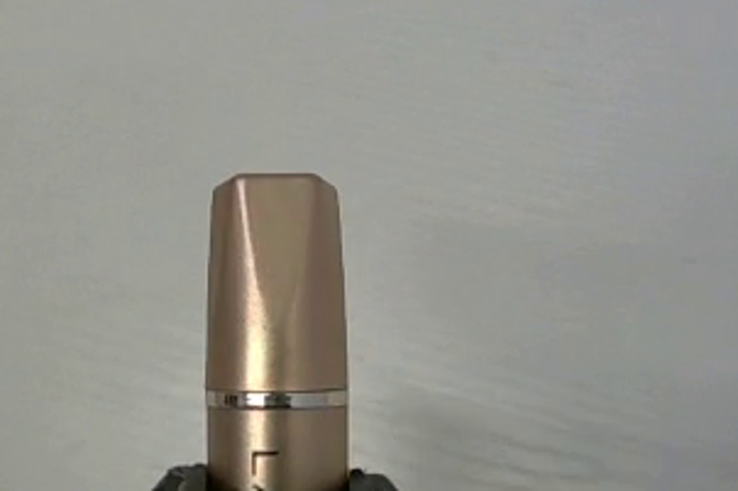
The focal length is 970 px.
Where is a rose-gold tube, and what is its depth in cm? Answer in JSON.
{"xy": [279, 326], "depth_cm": 13.6}
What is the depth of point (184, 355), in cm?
26.4
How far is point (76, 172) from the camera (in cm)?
29.1
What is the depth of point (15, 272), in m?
0.287
